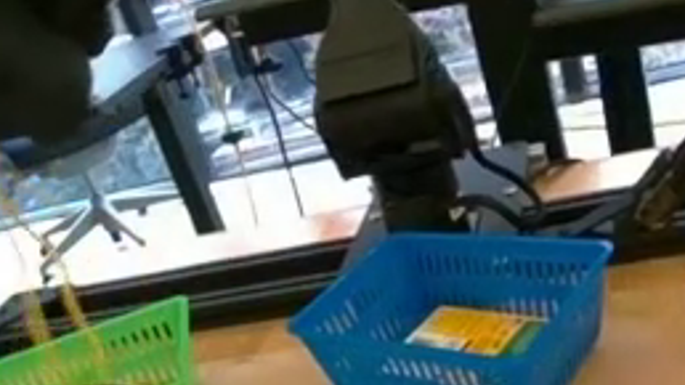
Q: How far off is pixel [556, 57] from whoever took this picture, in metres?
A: About 0.94 m.
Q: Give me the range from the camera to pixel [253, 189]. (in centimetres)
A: About 257 cm.
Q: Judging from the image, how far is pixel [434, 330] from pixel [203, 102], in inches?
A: About 77 in.
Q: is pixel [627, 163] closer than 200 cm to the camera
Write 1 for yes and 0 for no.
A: 1
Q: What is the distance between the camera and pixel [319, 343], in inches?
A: About 19 in.
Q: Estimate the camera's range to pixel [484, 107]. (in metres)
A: About 1.01 m.
